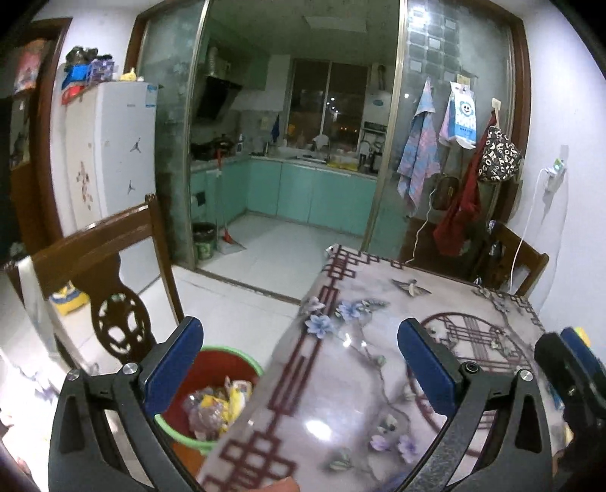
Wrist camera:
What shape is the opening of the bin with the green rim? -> Round
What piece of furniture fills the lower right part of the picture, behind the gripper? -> A table
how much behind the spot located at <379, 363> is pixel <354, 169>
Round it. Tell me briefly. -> I'd say 2.2 metres.
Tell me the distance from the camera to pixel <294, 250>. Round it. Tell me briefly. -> Around 2.3 metres.
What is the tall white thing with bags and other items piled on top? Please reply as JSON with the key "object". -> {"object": "refrigerator"}
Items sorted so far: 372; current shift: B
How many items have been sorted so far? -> 372 items
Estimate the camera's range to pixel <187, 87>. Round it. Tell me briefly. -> The depth is 1.1 metres.
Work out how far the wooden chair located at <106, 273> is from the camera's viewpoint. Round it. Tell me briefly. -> Roughly 0.4 metres from the viewpoint.
